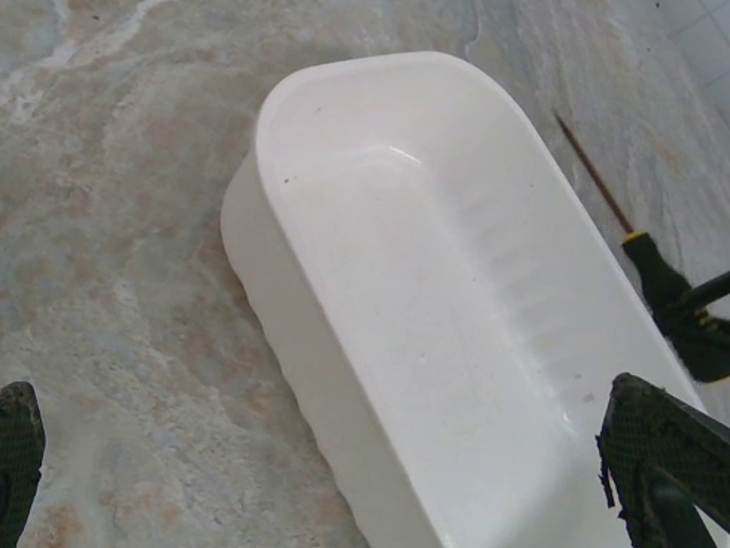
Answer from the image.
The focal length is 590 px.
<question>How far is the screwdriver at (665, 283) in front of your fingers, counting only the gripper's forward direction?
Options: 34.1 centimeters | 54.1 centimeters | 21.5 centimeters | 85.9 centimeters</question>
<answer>21.5 centimeters</answer>
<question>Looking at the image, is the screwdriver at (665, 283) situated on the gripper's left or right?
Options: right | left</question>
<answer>right</answer>
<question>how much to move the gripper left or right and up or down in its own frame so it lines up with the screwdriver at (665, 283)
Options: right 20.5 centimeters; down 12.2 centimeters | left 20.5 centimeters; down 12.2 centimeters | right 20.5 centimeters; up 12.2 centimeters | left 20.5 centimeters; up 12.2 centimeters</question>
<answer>right 20.5 centimeters; down 12.2 centimeters</answer>
